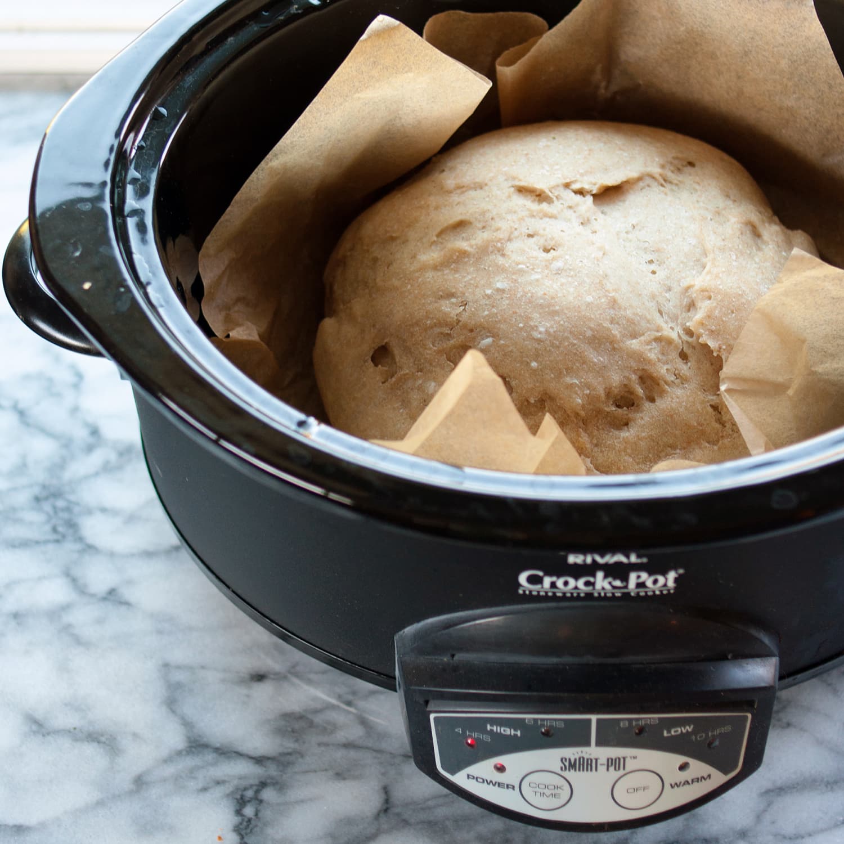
(1) Estimate depth: the control panel at (585, 709). In centimetres, please. Return JSON.
Solution: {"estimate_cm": 50.0}
(2) Estimate depth: pixel (376, 81). In centimetres, please. Return JSON.
Solution: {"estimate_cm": 60.9}
(3) Estimate depth: pixel (17, 376). In centimetres, please. Return JSON.
Solution: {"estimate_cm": 76.0}
(4) Estimate depth: the parchment paper at (324, 198). In centimetres, please. Return JSON.
Solution: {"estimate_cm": 64.9}
(5) Estimate depth: the round button at (545, 790). In centimetres, please. Return JSON.
Solution: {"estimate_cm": 53.3}
(6) Estimate depth: the crock pot logo at (598, 584). In centimetres, please. Return JSON.
Solution: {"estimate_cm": 47.1}
